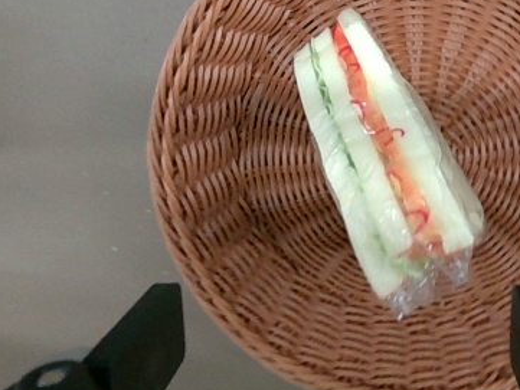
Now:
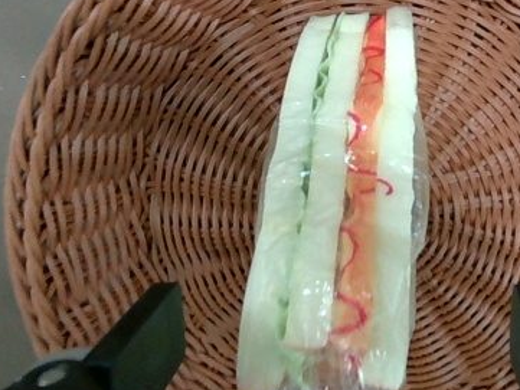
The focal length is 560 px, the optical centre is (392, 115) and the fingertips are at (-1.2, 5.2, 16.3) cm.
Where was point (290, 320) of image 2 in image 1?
[384, 243]
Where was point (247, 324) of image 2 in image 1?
[362, 260]
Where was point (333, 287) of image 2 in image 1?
[400, 209]
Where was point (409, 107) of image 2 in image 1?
[387, 74]
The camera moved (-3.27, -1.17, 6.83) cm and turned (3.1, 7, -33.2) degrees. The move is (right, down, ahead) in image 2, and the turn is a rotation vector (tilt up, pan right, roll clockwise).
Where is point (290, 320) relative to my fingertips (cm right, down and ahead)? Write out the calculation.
Match in image 1: (384, 243)
Lens distortion: small
With the camera's turn undone = (384, 243) rotated by (-3.1, -7, 33.2) degrees = (238, 230)
Parallax in y = 230 - 320 = -90 px
Pixels from centre = 230 - 115 = 115 px
Depth = (focal length × move down - pixels from centre × move ahead) / parallax = (560 × (-1.17) - 115 × 6.83) / (-90) = (-655.2 - 785.45) / (-90) = -1440.65 / (-90) = 16.0 cm
Right of the camera = (x - centre x) × depth / focal length = (290 - 392) × 16.0 / 560 = -2.9 cm
Down from the camera = (y - centre y) × depth / focal length = (320 - 115) × 16.0 / 560 = 5.9 cm
From the fingertips = (right, down, depth) - fingertips = (-2.9, 5.9, 16.0) - (-1.2, 5.2, 16.3) = (-1.7, 0.7, -0.3) cm
Is that point where the fingertips would close? yes
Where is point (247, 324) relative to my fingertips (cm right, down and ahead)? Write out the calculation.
Match in image 1: (362, 260)
Lens distortion: small
With the camera's turn undone = (362, 260) rotated by (-3.1, -7, 33.2) degrees = (209, 233)
Parallax in y = 233 - 324 = -91 px
Pixels from centre = 233 - 115 = 118 px
Depth = (focal length × move down - pixels from centre × move ahead) / parallax = (560 × (-1.17) - 118 × 6.83) / (-91) = (-655.2 - 805.94) / (-91) = -1461.14 / (-91) = 16.1 cm
Right of the camera = (x - centre x) × depth / focal length = (247 - 392) × 16.1 / 560 = -4.2 cm
Down from the camera = (y - centre y) × depth / focal length = (324 - 115) × 16.1 / 560 = 6.0 cm
From the fingertips = (right, down, depth) - fingertips = (-4.2, 6.0, 16.1) - (-1.2, 5.2, 16.3) = (-3.0, 0.8, -0.2) cm
Is that point where the fingertips would close? maybe
